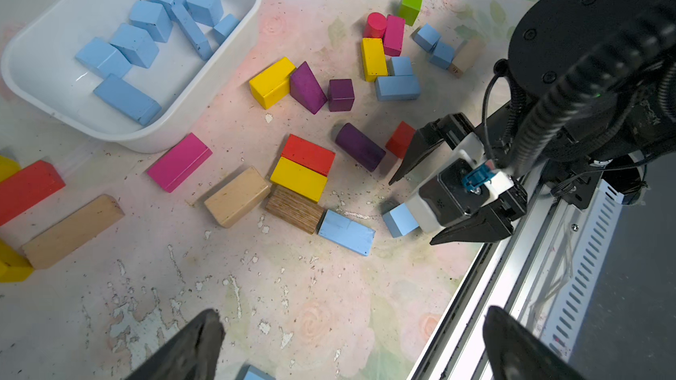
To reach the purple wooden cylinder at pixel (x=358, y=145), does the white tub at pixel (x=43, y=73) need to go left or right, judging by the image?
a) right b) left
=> a
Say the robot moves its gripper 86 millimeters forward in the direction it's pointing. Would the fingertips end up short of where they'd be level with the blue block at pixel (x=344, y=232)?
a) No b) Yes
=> b
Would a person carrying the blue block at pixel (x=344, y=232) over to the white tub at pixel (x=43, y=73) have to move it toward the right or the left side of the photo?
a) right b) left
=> b
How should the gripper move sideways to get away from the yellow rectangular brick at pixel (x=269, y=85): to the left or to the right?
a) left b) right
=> b
